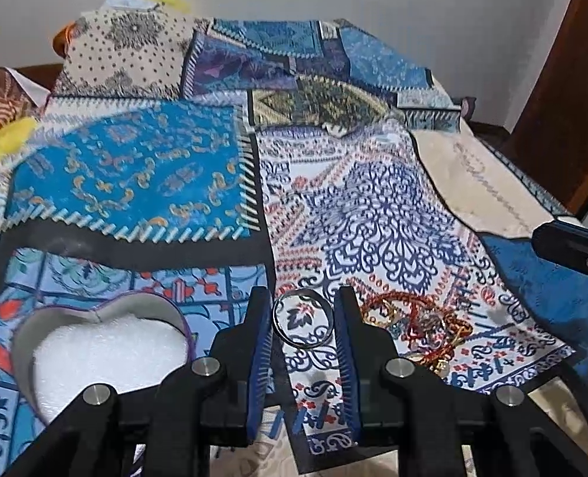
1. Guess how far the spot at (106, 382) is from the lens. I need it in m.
0.152
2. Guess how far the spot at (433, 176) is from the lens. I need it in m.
0.330
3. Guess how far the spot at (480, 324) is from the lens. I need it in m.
0.200
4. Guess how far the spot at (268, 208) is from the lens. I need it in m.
0.301
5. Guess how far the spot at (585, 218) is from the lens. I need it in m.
1.029
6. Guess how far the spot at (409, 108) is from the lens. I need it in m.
0.618
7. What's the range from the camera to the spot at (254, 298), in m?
0.115
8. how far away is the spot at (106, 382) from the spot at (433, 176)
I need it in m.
0.318
